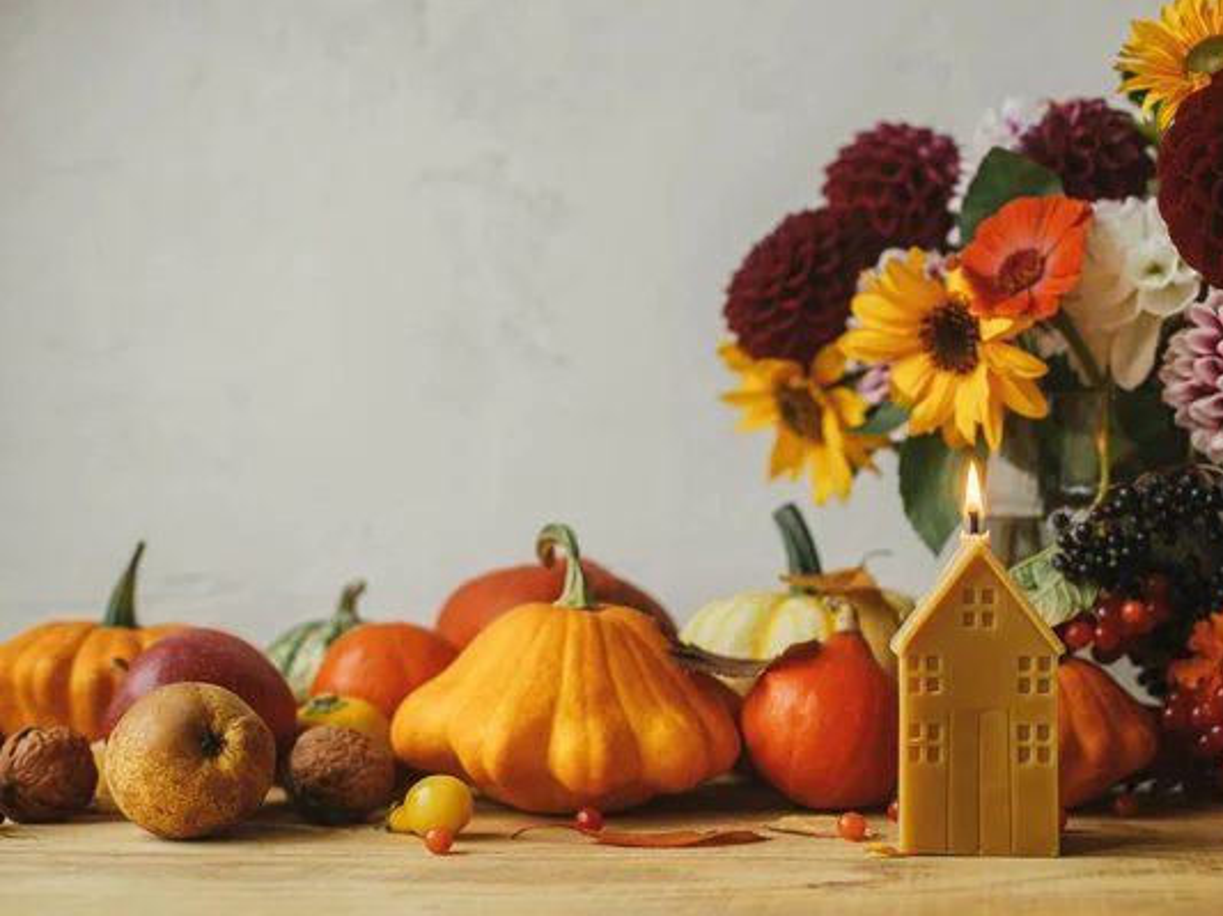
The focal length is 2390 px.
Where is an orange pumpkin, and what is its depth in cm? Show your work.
Location: (567, 708)
Edges: (402, 703), (728, 712)
Span in the image = √((728 - 402)² + (712 - 703)²) = 326 px
Physical span ≈ 12.5 cm
Distance from the camera = focal length × physical span / span in the image = 2390 × 12.5 / 326 = 91.6 cm
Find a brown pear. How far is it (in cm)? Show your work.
Location: (189, 761)
Edges: (106, 777), (274, 744)
Span in the image = √((274 - 106)² + (777 - 744)²) = 171 px
Physical span ≈ 6.2 cm
Distance from the camera = focal length × physical span / span in the image = 2390 × 6.2 / 171 = 86.7 cm
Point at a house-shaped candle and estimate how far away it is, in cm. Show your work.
Location: (978, 715)
Edges: (974, 467), (978, 852)
Span in the image = √((978 - 974)² + (852 - 467)²) = 385 px
Physical span ≈ 13.5 cm
Distance from the camera = focal length × physical span / span in the image = 2390 × 13.5 / 385 = 83.8 cm
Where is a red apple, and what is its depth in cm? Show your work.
Location: (214, 671)
Edges: (131, 664), (290, 692)
Span in the image = √((290 - 131)² + (692 - 664)²) = 161 px
Physical span ≈ 6.3 cm
Distance from the camera = focal length × physical span / span in the image = 2390 × 6.3 / 161 = 93.5 cm
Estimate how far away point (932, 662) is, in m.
0.842
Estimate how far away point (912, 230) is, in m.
1.051
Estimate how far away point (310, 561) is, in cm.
130.3
